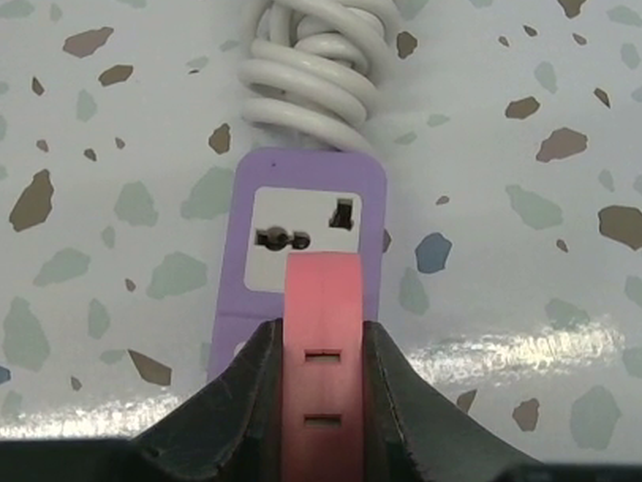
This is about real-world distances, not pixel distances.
Input: Point [611, 278] is how far from point [381, 335]?
Output: Approx. 4.9 inches
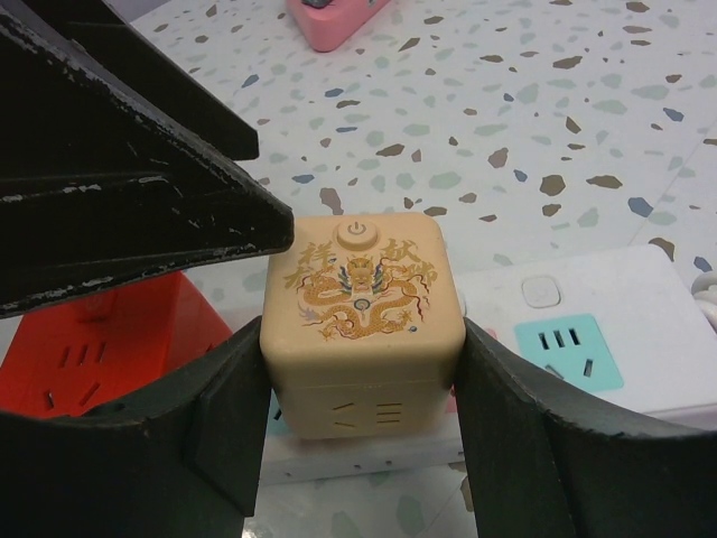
Input: Point [552, 120] is how far from point [78, 332]?
Output: Approx. 12.0 inches
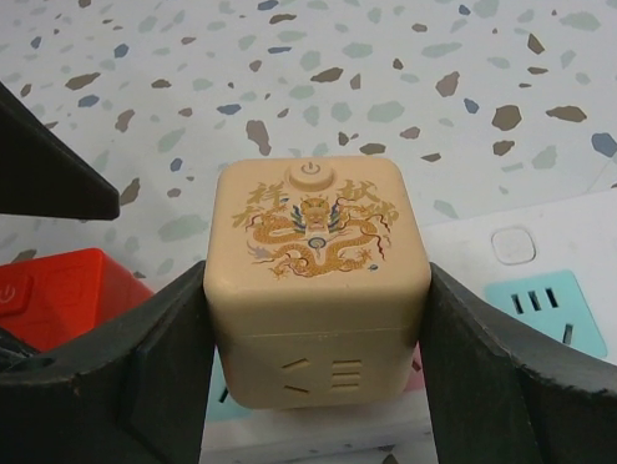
Input: Point [273, 329] is how far from point [332, 384]?
Output: Approx. 1.2 inches
